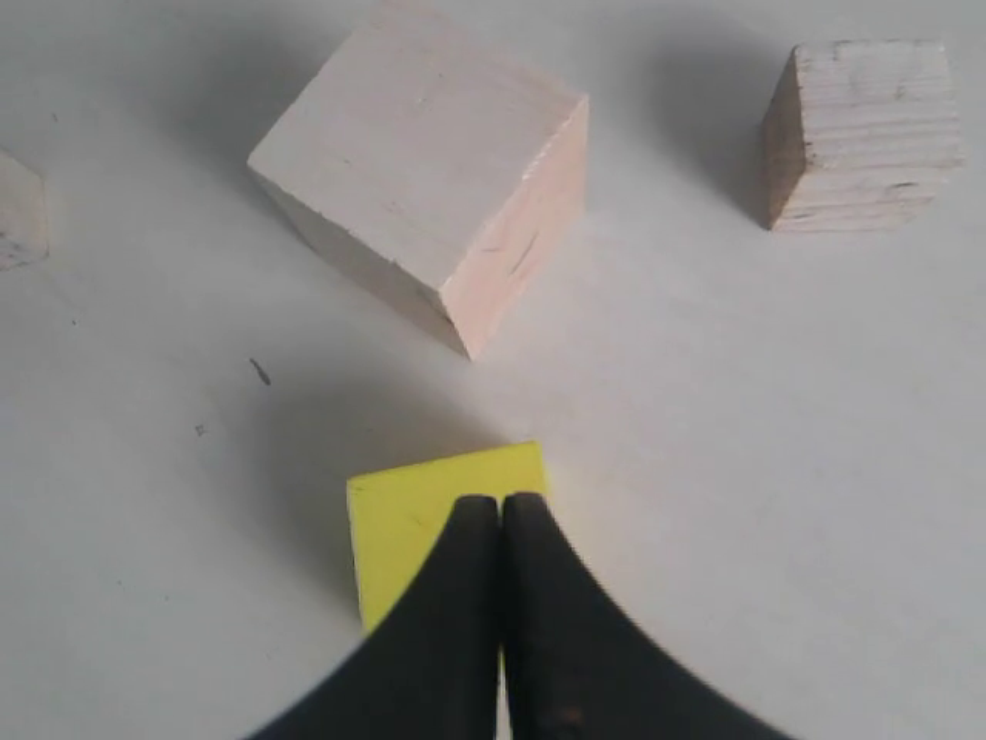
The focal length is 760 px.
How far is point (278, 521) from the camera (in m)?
0.290
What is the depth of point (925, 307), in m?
0.289
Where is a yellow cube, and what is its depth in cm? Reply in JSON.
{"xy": [402, 504], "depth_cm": 22.5}
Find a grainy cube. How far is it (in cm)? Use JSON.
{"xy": [425, 162], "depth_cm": 23.7}
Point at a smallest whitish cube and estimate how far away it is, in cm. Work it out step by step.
Location: (860, 124)
Edge pixels: (857, 42), (868, 229)
Size in pixels = sqrt((868 - 857)^2 + (229 - 42)^2) = 187 px
Real size: about 6.8 cm
Distance from the camera = focal length * real size / size in pixels = 760 * 6.8 / 187 = 27.6 cm
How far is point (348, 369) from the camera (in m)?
0.305
